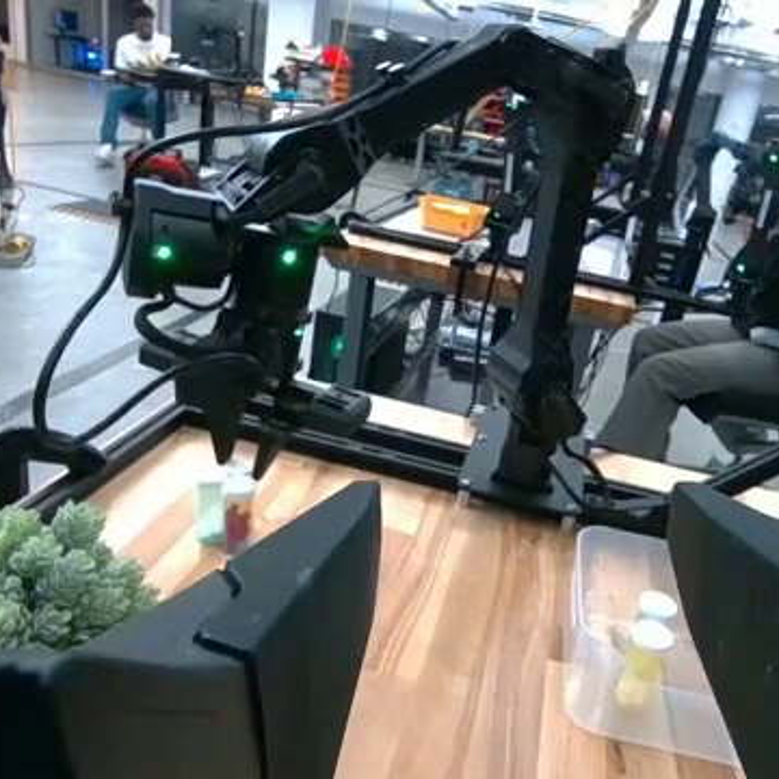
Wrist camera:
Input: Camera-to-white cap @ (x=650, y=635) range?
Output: 46.2cm
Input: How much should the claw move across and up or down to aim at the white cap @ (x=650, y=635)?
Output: right 10.5cm, down 25.1cm
